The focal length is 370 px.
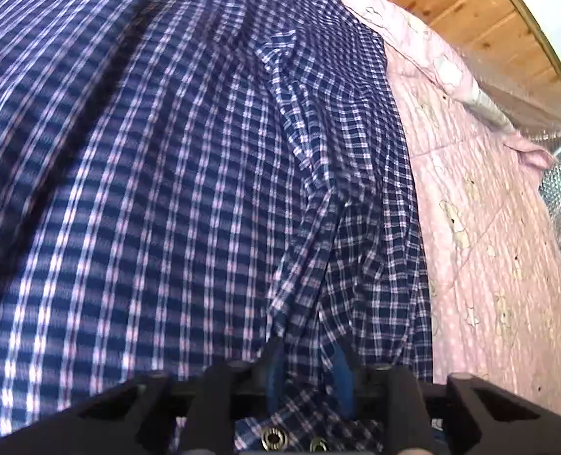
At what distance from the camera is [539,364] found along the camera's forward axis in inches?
14.31

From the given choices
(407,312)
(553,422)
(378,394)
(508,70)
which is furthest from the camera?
(508,70)

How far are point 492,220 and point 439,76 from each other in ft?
0.90

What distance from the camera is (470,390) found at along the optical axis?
7.5 cm

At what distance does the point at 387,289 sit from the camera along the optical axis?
248 mm

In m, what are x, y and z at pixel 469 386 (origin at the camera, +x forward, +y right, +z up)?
(0.078, 0.048, -0.040)

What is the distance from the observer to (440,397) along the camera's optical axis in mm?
80

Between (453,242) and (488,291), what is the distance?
0.07 meters

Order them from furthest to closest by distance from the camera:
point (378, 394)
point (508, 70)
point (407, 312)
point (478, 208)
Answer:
1. point (508, 70)
2. point (478, 208)
3. point (407, 312)
4. point (378, 394)

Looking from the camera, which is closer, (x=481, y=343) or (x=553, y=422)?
(x=553, y=422)

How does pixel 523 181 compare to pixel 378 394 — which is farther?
pixel 523 181

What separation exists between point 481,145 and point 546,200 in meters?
0.36

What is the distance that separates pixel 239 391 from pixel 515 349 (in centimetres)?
38.2

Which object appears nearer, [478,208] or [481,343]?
[481,343]

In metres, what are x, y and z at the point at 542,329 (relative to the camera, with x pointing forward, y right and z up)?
(0.411, 0.379, -0.139)

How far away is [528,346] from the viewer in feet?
1.18

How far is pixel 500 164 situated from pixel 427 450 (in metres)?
0.70

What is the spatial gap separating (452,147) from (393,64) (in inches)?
6.17

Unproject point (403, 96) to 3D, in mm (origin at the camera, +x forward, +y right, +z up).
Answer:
(457, 164, 184)

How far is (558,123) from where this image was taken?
679mm

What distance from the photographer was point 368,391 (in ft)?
0.28

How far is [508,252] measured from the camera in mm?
432

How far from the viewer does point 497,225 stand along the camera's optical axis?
1.473 ft
